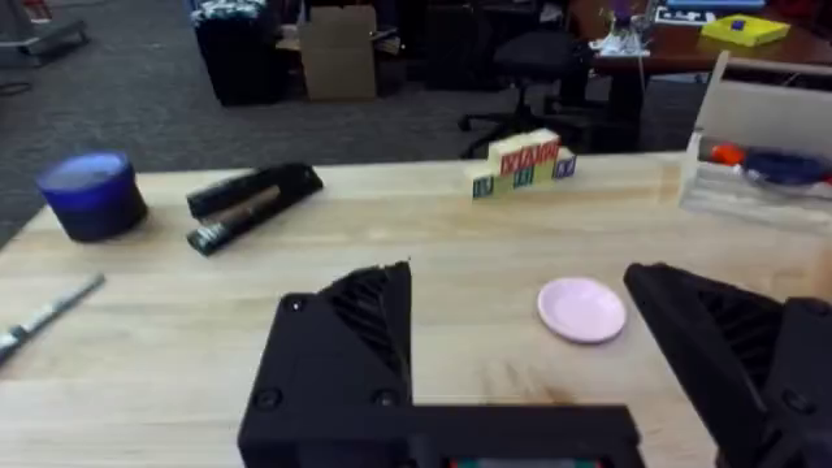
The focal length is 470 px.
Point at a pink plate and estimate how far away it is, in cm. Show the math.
Location: (581, 312)
Edge pixels: (537, 310), (625, 310)
Size in pixels = 625 - 537 = 88 px
True size ≈ 8.2 cm
Distance from the camera = focal length * true size / size in pixels = 470 * 8.2 / 88 = 43.8 cm
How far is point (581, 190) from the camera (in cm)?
62.5
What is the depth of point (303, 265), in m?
0.524
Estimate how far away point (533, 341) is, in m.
0.432
